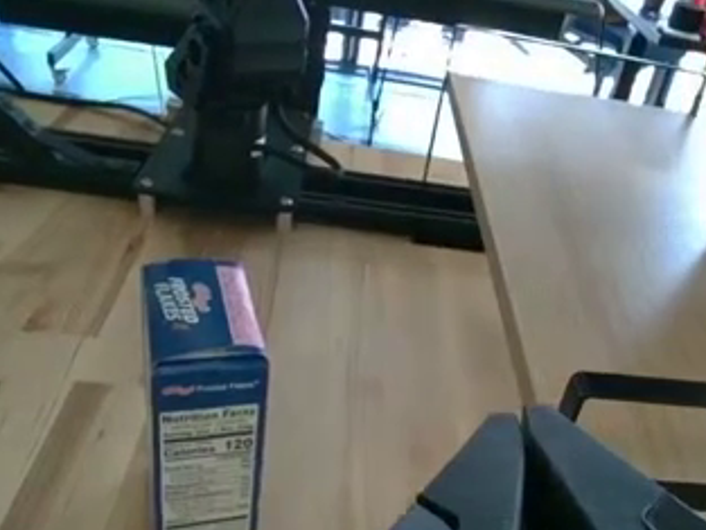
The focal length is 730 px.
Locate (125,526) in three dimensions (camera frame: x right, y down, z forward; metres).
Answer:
(-0.106, 0.123, 0.355)

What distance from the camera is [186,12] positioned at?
910 mm

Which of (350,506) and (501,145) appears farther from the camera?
(501,145)

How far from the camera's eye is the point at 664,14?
2.412 meters

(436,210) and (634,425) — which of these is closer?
(634,425)

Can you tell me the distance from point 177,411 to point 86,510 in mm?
117

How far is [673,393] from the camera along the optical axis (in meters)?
0.195

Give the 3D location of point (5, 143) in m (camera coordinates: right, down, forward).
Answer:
(-0.262, -0.092, 0.608)

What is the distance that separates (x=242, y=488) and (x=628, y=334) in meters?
0.172

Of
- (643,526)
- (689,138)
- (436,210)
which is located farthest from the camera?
(436,210)

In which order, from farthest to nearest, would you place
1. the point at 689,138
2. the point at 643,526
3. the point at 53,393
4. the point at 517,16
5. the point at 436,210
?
the point at 517,16, the point at 436,210, the point at 689,138, the point at 53,393, the point at 643,526

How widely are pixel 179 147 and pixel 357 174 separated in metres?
0.153

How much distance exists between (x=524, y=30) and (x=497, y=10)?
45 millimetres

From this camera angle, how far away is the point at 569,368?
25.6 cm

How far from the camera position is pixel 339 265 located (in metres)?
0.580

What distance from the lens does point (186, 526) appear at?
0.316 meters

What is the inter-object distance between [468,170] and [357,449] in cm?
17.0

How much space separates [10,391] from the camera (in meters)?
0.424

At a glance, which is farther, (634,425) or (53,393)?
(53,393)

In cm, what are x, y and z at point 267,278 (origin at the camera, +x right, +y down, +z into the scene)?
(-6.0, 1.0, 55.2)

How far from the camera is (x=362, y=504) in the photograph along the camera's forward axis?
1.245ft

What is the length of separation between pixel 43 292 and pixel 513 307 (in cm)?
34.1

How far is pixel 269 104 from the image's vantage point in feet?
1.946
